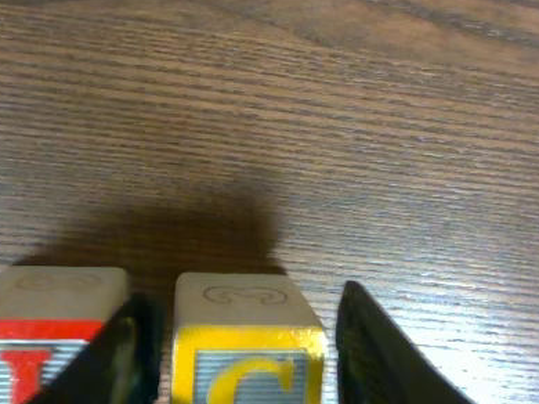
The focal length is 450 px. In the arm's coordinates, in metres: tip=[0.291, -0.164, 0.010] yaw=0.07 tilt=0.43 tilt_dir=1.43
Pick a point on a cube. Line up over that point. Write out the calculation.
Cube: at (250, 336)
Spot straight below the gripper: (229, 316)
Gap right in the image ≈ 0.003 m
Gap up in the image ≈ 0.003 m
Image right, in the arm's axes = (cos(yaw), sin(yaw)) = (cos(0.07), sin(0.07)) = (0.998, 0.070)
Image up, in the arm's axes = (-sin(yaw), cos(yaw)) = (-0.070, 0.998)
Move = gap right · image right + gap up · image up = 0.003 · (0.998, 0.070) + 0.003 · (-0.070, 0.998) = (0.003, 0.003) m
Target = tip + move = (0.291, -0.164) + (0.003, 0.003) = (0.294, -0.161) m
Length of the move = √(0.003² + 0.003²) = 0.004 m
Already lined up (within 0.02 m)? 0.004 < 0.02, so yes
